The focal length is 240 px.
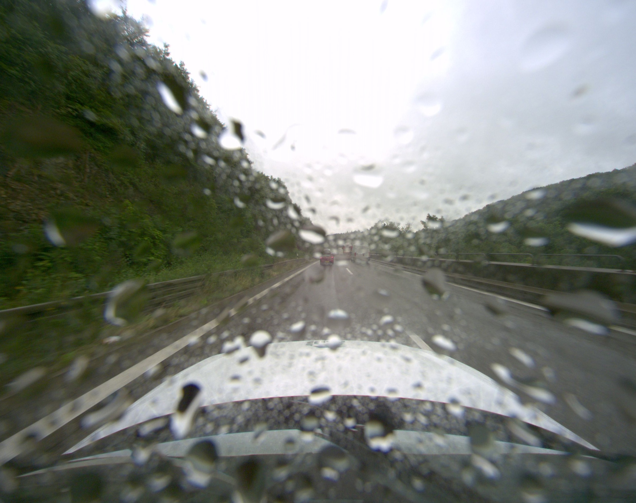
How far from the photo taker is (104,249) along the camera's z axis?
8226 mm

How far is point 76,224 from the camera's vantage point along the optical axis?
8.64 metres

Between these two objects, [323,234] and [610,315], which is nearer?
[610,315]

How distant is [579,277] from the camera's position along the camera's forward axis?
6633 millimetres

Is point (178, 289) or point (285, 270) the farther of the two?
point (285, 270)

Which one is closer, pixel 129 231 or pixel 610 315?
pixel 610 315

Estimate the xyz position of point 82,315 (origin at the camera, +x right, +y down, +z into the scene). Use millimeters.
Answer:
(-3734, 1004, 3696)

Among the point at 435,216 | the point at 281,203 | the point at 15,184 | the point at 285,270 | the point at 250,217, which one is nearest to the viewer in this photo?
the point at 15,184

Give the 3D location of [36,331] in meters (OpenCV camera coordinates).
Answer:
(-3.82, 1.08, 3.18)

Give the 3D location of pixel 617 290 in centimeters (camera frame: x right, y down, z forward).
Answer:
(716, 96, 576)

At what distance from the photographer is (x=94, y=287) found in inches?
295

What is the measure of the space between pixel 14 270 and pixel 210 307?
5.55 meters

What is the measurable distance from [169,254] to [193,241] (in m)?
3.21

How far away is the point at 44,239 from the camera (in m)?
7.06

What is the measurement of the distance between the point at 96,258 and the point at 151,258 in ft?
9.41

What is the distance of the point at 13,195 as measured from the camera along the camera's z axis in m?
7.30

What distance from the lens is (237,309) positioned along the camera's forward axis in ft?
21.6

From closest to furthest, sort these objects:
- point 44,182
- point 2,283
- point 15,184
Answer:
point 2,283
point 15,184
point 44,182

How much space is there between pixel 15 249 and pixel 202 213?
8.26 metres

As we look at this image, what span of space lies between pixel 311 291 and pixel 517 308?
630cm

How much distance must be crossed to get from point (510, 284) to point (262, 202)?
3656 centimetres

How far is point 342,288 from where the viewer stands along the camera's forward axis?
9.85 m

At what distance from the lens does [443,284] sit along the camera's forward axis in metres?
10.4
